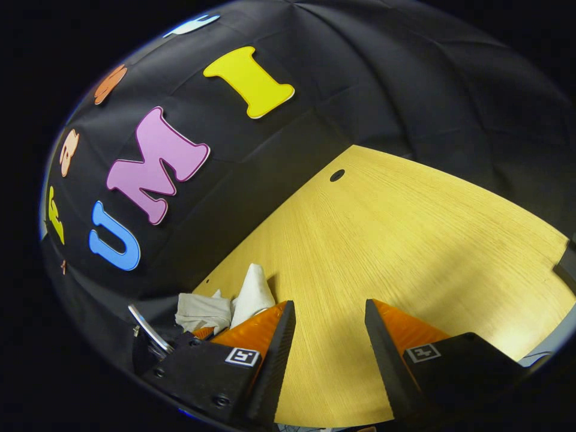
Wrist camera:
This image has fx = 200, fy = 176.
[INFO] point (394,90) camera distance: 16.0 inches
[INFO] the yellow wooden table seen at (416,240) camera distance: 8.9 inches
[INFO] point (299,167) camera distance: 26.6 inches
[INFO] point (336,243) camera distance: 14.0 inches
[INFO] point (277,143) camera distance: 23.7 inches
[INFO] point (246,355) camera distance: 2.6 inches
